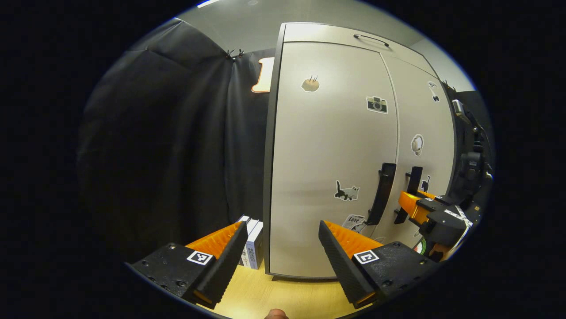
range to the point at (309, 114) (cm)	23.8
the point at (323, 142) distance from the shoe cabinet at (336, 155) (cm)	3.4
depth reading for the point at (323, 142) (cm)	23.9
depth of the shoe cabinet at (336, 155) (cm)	23.8
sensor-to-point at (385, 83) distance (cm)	19.9
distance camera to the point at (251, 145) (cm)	70.1
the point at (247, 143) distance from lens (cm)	70.4
